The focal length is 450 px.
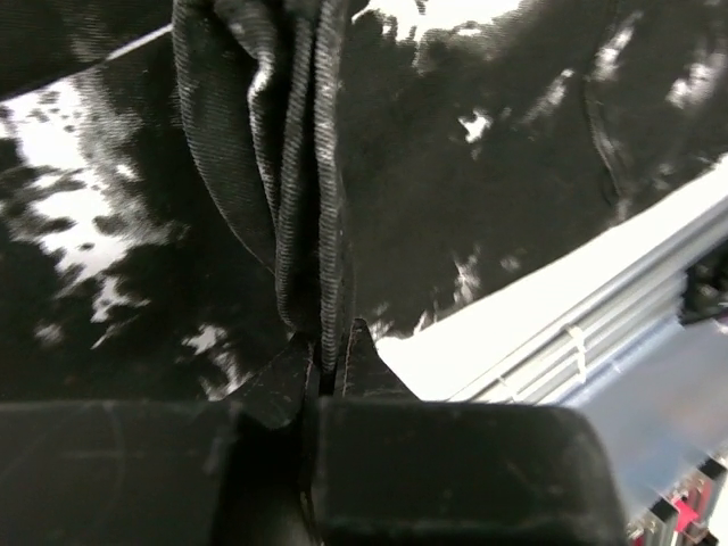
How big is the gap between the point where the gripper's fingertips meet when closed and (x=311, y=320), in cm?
1.7

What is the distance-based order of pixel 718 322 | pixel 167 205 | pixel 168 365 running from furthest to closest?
pixel 718 322, pixel 168 365, pixel 167 205

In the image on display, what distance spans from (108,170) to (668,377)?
56.1 centimetres

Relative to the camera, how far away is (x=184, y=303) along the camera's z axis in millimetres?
176

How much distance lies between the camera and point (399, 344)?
0.26 metres

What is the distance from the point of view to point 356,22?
6.20 inches

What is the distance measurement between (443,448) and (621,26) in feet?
0.84

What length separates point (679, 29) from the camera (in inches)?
9.06

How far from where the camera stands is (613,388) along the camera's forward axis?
1.411 ft

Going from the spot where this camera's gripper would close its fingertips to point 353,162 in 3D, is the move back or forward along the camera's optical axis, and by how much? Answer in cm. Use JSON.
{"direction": "forward", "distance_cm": 3.1}

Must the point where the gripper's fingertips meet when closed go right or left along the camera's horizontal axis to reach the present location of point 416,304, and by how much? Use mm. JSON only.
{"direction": "right", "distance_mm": 38}

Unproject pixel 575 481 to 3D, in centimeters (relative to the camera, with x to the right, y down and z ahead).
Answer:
(1.5, 1.4, 3.0)

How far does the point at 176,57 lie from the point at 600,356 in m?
0.40

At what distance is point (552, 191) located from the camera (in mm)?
244

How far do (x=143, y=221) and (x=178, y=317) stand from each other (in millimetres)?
42

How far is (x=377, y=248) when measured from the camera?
0.676 feet

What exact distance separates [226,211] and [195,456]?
13.2cm

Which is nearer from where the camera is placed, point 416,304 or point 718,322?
point 416,304

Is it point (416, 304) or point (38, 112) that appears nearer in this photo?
point (38, 112)

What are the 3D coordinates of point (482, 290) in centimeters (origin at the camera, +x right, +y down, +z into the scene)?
(7.3, 0.8, 25.7)

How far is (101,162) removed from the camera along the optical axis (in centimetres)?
14.2

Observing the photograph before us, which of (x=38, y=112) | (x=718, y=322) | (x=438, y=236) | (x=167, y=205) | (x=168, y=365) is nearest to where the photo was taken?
(x=38, y=112)

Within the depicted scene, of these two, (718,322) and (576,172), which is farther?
(718,322)

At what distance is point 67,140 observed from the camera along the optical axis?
0.14 meters

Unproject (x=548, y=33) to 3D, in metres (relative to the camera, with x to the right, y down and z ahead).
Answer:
(0.086, -0.108, 0.196)

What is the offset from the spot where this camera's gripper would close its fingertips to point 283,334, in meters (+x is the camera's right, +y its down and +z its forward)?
(-0.027, 0.010, 0.055)

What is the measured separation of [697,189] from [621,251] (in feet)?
0.27
